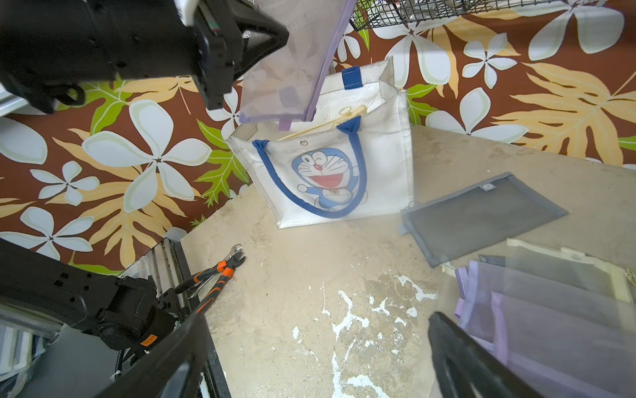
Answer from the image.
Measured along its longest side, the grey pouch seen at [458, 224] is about twenty-three centimetres.
